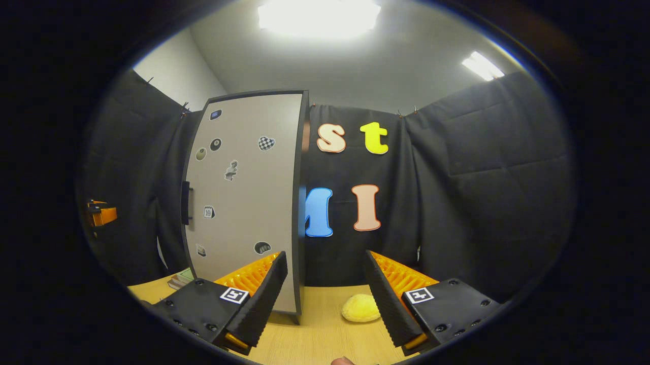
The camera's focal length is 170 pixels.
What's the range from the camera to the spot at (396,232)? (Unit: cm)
85.6 cm
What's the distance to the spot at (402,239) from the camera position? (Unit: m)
0.828 m
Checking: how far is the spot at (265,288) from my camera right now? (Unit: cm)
8.2 cm
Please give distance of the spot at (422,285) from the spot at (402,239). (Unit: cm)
89.1 cm
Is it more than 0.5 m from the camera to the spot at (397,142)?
Yes
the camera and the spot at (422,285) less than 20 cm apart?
Yes
